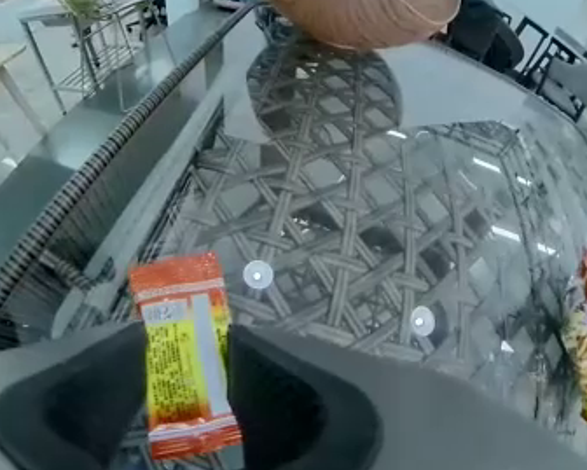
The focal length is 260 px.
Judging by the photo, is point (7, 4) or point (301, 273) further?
point (7, 4)

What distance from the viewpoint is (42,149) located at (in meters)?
0.807

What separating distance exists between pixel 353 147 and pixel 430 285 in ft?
0.372

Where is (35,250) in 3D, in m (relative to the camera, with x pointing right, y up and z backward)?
(-0.140, -0.014, -0.101)

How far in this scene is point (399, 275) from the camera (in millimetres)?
169

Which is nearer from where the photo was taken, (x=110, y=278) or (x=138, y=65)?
(x=110, y=278)

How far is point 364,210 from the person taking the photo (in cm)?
18.5

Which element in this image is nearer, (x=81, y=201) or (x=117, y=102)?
(x=81, y=201)

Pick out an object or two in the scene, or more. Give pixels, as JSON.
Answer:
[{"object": "orange sachet", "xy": [184, 352]}]

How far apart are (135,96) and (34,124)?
560 mm

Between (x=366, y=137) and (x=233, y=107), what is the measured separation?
0.378 feet

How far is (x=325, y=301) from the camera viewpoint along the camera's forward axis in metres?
0.150

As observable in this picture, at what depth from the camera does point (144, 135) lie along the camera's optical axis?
163 mm

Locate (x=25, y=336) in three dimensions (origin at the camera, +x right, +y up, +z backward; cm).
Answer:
(-14.1, -6.6, -9.4)

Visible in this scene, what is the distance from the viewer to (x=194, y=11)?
1819 mm

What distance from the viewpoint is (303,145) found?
20.1cm

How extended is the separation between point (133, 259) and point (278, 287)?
8.4 cm

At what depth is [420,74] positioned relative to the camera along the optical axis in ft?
1.014
